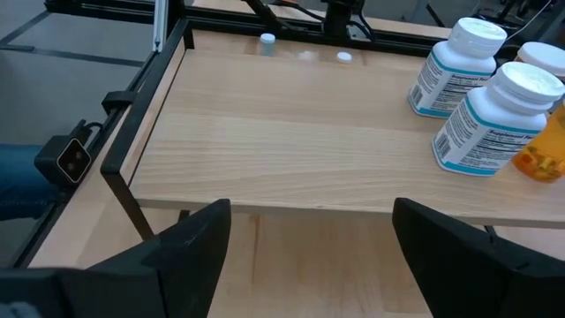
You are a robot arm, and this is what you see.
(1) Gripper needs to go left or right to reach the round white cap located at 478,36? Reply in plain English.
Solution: Aligning the TCP with the round white cap located at 478,36 requires a shift to the right.
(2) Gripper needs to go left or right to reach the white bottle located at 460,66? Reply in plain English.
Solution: Aligning the TCP with the white bottle located at 460,66 requires a shift to the right.
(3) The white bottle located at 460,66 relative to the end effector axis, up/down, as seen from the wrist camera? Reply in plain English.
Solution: Seen from the wrist camera, the white bottle located at 460,66 sits off the gripper axis vertically, at 0.045 m up.
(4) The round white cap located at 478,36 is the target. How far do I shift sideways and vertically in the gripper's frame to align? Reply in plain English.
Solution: In gripper coordinates, pointing the fingers straight at the round white cap located at 478,36 calls for a shift of 0.140 m right and 0.068 m up.
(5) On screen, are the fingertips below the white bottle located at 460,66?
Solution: Yes.
